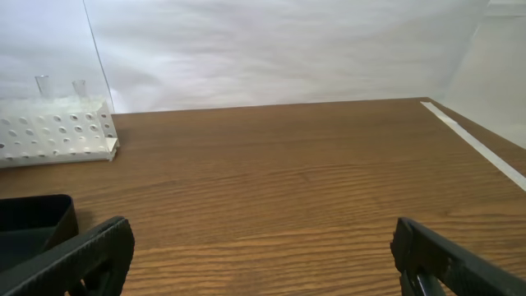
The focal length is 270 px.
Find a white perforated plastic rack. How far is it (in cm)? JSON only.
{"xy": [55, 130], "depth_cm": 39.8}
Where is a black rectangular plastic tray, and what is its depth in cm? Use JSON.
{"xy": [39, 225], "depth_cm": 31.0}
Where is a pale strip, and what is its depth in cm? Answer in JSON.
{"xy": [510, 172], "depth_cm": 43.3}
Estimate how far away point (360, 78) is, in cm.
64.9
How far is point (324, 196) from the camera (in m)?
0.373
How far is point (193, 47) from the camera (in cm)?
54.8
